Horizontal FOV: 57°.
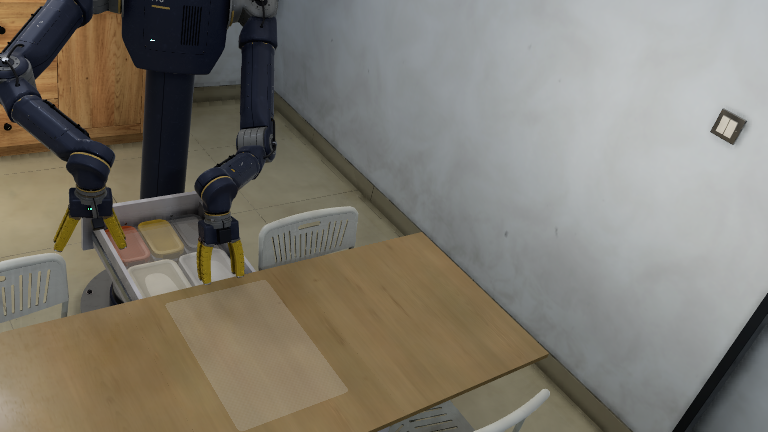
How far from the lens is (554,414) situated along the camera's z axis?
9.271ft

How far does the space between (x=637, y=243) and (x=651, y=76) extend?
595mm

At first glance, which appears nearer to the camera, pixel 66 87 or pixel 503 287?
pixel 503 287

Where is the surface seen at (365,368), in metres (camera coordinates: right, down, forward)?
(-0.046, 0.379, 1.753)

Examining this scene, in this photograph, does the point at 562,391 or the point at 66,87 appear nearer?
the point at 562,391

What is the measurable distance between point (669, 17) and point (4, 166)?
2950 mm

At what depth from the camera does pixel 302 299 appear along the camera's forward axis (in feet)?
6.27

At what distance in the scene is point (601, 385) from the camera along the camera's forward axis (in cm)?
279.3

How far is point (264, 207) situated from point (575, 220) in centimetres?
156.9

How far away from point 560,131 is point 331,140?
5.373 feet

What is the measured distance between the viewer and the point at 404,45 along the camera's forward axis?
3394mm

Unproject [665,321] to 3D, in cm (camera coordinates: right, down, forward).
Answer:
(100.5, 37.6, 251.6)

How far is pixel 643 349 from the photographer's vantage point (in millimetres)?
2609

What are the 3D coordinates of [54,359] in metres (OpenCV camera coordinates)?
(-0.729, 0.317, 1.560)

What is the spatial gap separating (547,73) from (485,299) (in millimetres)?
1085

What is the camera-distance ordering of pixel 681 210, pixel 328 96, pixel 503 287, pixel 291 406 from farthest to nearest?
1. pixel 328 96
2. pixel 503 287
3. pixel 681 210
4. pixel 291 406

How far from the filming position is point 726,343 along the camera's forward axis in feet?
7.70

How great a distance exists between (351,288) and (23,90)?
964 mm

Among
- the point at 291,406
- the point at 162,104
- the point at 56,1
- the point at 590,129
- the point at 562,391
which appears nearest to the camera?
the point at 291,406

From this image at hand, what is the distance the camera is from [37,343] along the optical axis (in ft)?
5.20

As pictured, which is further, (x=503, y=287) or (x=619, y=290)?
(x=503, y=287)

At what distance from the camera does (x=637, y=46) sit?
7.944 ft

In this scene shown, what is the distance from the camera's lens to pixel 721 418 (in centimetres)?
247.9
